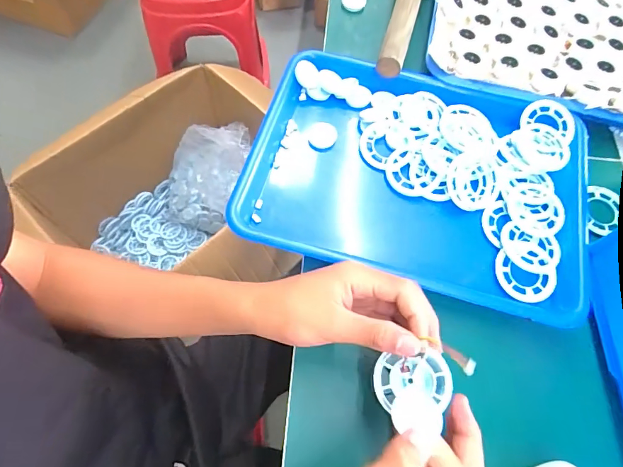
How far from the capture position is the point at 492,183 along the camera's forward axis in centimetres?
41.1

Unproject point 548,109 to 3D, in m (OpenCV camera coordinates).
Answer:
(0.260, -0.137, 0.435)

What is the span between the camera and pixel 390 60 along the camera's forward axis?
42.1 cm

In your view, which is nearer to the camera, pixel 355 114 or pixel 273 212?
pixel 273 212

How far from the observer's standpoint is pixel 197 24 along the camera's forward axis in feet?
3.278

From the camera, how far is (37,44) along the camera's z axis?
60.73 inches

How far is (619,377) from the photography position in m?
0.332

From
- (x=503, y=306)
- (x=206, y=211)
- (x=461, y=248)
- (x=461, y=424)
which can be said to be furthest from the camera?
(x=206, y=211)

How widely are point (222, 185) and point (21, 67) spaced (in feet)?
4.106

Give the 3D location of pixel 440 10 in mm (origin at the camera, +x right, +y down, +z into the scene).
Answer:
(159, -275, 487)

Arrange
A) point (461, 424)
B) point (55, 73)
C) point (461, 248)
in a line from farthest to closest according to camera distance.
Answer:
point (55, 73) → point (461, 248) → point (461, 424)

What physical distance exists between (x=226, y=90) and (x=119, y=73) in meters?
0.988

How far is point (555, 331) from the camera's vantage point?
0.348m

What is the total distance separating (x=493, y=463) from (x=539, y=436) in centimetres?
4.4

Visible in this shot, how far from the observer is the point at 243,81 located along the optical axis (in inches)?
38.39

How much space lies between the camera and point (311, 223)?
1.303ft

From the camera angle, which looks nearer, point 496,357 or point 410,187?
point 496,357

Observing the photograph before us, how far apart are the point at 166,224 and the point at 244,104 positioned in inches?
15.56

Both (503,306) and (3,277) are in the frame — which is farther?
(503,306)

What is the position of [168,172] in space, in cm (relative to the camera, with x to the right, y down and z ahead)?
(-38.4, -16.4, 106.1)

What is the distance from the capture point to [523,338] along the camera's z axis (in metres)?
0.357

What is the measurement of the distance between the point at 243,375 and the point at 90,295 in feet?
0.858

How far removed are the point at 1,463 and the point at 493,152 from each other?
0.472m
